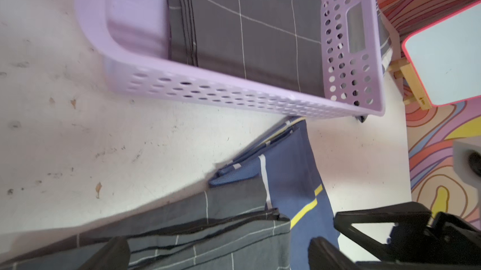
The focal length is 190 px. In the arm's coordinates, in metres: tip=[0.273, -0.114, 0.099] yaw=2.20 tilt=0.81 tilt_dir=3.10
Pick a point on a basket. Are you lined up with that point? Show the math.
Basket: pixel (121, 4)
Spot straight below the gripper: (165, 215)
Offset right in the picture: about -0.044 m
Offset up in the picture: about 0.168 m
Picture right, in the arm's axes = (cos(yaw), sin(yaw)) = (cos(2.20), sin(2.20)) = (-0.589, 0.808)
Picture up, in the arm's axes = (-sin(yaw), cos(yaw)) = (-0.808, -0.589)
Move = offset right * picture right + offset up * picture up = -0.044 * (-0.589, 0.808) + 0.168 * (-0.808, -0.589) = (-0.110, -0.135) m
Target = tip + move = (0.273, -0.114) + (-0.110, -0.135) = (0.163, -0.249) m
Length of the move = sqrt((-0.110)^2 + (-0.135)^2) = 0.174 m
Lined up (within 0.02 m)? 0.174 >= 0.02, so no
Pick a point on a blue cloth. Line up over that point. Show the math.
Blue cloth: pixel (293, 182)
Spot straight below the gripper: (165, 215)
Offset right in the picture: about 0.172 m
Offset up in the picture: about 0.019 m
Picture right, in the arm's axes = (cos(yaw), sin(yaw)) = (cos(2.20), sin(2.20)) = (-0.589, 0.808)
Picture up, in the arm's axes = (-sin(yaw), cos(yaw)) = (-0.808, -0.589)
Move = offset right * picture right + offset up * picture up = 0.172 * (-0.589, 0.808) + 0.019 * (-0.808, -0.589) = (-0.117, 0.128) m
Target = tip + move = (0.273, -0.114) + (-0.117, 0.128) = (0.156, 0.014) m
Length of the move = sqrt((-0.117)^2 + 0.128^2) = 0.173 m
Already lined up (within 0.02 m)? 0.173 >= 0.02, so no
